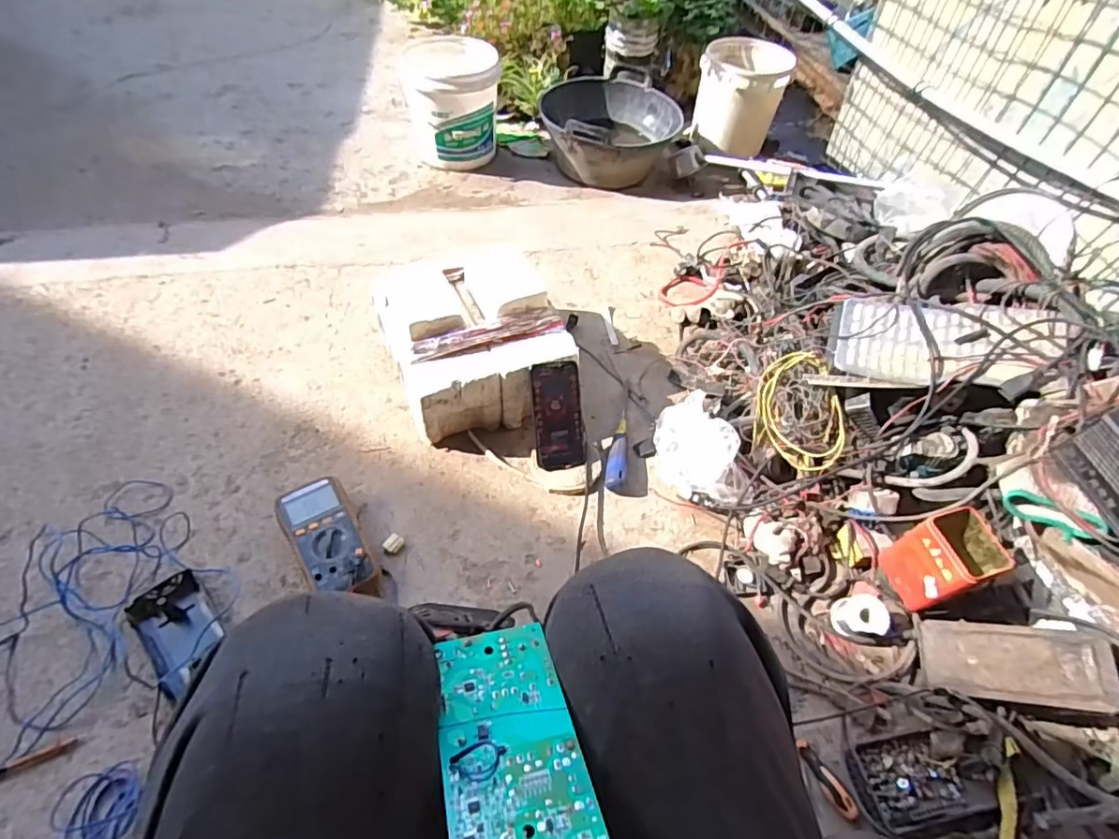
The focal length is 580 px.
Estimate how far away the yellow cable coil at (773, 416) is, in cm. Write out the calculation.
Edges: (799, 351), (799, 475)
Actual size across the view ≈ 19.9 cm
Size in the image = 475 − 351 = 124 px
Depth = focal length × actual size / size in the image = 580 × 19.9 / 124 = 93.1 cm
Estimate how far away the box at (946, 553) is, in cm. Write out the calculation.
Edges: (887, 582), (994, 531)
Actual size across the view ≈ 15.2 cm
Size in the image = √((994 − 887)² + (582 − 531)²) = 119 px
Depth = focal length × actual size / size in the image = 580 × 15.2 / 119 = 74.1 cm
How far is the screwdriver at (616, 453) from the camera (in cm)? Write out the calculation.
Edges: (623, 416), (611, 491)
Actual size across the view ≈ 12.4 cm
Size in the image = √((623 − 611)² + (491 − 416)²) = 76 px
Depth = focal length × actual size / size in the image = 580 × 12.4 / 76 = 94.6 cm
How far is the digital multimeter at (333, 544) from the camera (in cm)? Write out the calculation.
Edges: (319, 479), (377, 596)
Actual size across the view ≈ 18.1 cm
Size in the image = √((377 − 319)² + (596 − 479)²) = 131 px
Depth = focal length × actual size / size in the image = 580 × 18.1 / 131 = 80.1 cm
